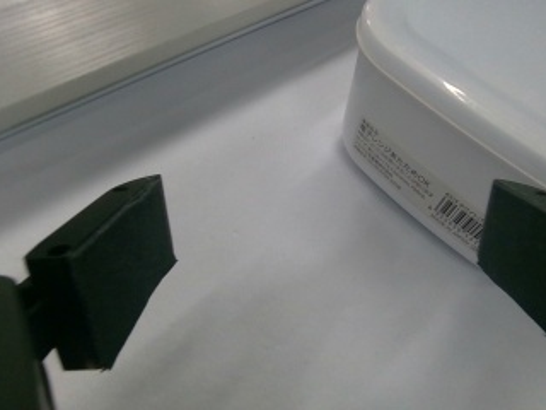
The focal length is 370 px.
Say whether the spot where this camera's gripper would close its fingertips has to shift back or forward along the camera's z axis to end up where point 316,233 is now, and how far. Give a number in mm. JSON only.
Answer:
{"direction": "forward", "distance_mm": 37}

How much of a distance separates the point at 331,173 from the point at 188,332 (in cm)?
8.8

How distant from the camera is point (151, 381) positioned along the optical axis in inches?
4.62

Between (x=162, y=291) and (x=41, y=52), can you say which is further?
(x=41, y=52)

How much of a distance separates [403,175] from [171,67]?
13.3 centimetres

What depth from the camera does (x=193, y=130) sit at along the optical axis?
17.5 cm

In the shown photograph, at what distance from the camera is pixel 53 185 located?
15.6cm

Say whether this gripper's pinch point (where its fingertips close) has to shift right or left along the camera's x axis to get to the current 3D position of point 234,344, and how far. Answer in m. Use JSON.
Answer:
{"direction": "left", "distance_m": 0.031}

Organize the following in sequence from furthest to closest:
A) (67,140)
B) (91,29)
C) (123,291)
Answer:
(91,29) > (67,140) > (123,291)

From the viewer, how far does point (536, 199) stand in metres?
0.079

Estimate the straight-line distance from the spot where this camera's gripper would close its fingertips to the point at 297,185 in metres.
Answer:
0.051

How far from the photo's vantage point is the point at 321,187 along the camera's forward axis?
161 mm

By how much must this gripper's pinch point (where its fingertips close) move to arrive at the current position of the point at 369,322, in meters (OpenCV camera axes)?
(0.016, 0.039, 0.019)

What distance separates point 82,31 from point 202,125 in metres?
0.077

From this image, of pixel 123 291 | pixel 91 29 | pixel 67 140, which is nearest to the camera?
pixel 123 291

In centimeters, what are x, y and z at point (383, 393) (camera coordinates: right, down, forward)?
(3.6, 6.1, 11.6)

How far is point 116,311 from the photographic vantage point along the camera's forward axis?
0.256 feet

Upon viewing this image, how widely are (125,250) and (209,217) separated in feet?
0.228

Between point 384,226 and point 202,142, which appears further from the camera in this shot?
point 202,142

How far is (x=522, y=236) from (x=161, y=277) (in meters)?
0.088

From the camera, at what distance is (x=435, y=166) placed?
12.6 centimetres

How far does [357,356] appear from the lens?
0.402 feet

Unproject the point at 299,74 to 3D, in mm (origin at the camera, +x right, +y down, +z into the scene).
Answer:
(15, -71, 200)

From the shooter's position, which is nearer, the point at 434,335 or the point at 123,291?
the point at 123,291

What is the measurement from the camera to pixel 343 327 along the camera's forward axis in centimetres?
12.8

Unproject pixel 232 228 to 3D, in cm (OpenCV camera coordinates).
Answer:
(-1.5, 0.9, 14.8)

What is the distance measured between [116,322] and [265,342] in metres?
0.059
